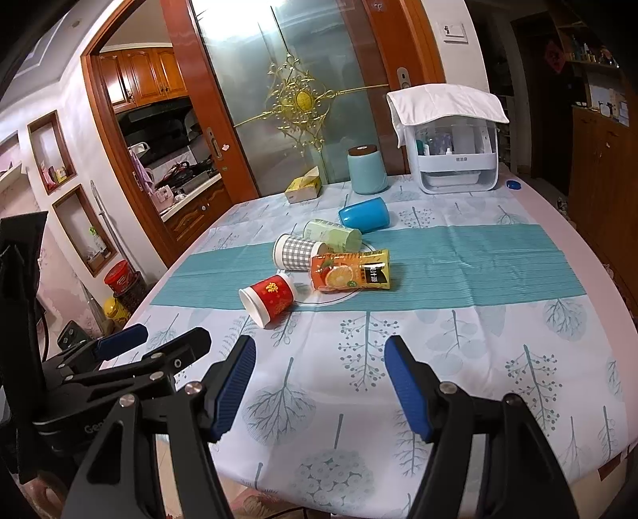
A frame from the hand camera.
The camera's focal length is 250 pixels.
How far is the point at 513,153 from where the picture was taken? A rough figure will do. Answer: Estimated at 79 in.
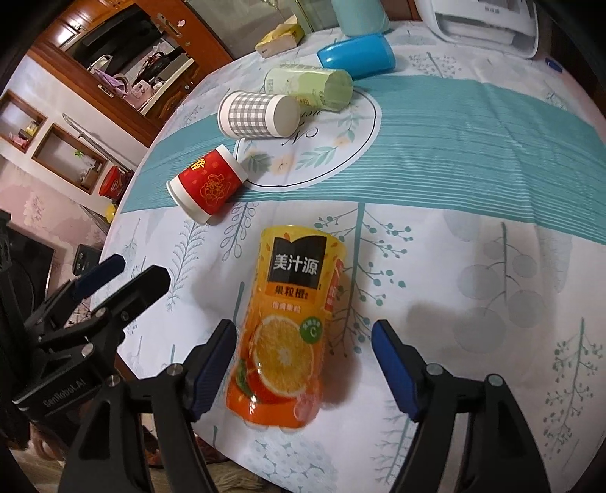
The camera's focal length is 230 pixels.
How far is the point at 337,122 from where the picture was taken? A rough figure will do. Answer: Estimated at 9 in.
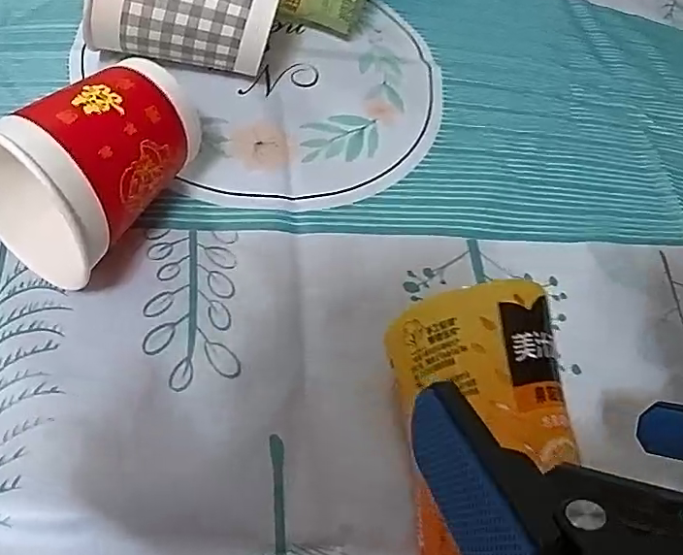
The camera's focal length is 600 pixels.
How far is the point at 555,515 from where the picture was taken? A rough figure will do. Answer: Estimated at 3 in.
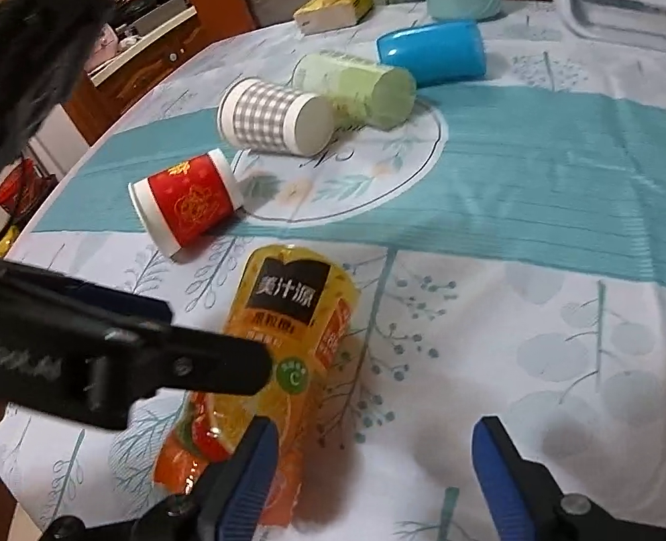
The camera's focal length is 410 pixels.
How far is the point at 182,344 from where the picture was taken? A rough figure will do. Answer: Estimated at 4 in.
